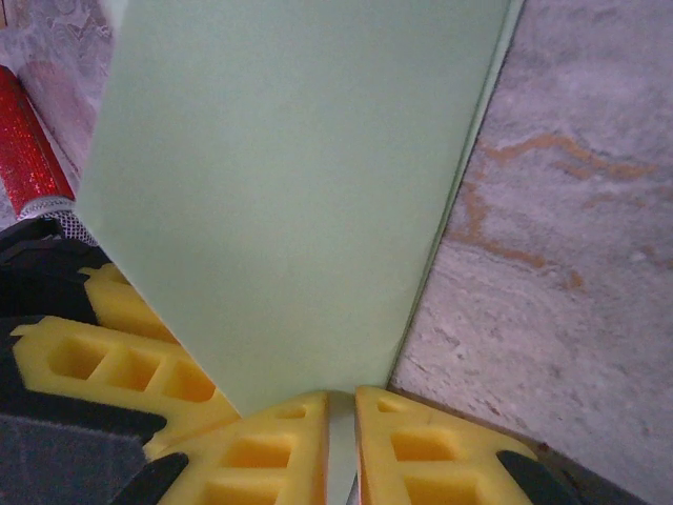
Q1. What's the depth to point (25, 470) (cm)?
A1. I'd estimate 7.3 centimeters.

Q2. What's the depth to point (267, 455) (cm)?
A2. I'd estimate 7.2 centimeters.

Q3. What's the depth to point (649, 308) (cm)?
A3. I'd estimate 5.0 centimeters.

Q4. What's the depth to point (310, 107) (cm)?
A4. I'd estimate 7.0 centimeters.

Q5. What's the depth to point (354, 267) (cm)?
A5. I'd estimate 8.0 centimeters.

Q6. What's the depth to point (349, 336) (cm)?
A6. I'd estimate 8.8 centimeters.

